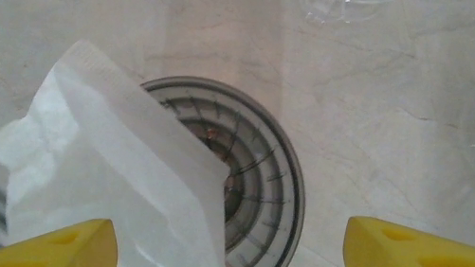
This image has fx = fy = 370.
- On which side should I place a label so it sits over the white coffee filter, left or right?
= left
- Which way would a fan aimed from the white coffee filter at the smoky ribbed dripper push the air, right or left as seen by the camera?
= right
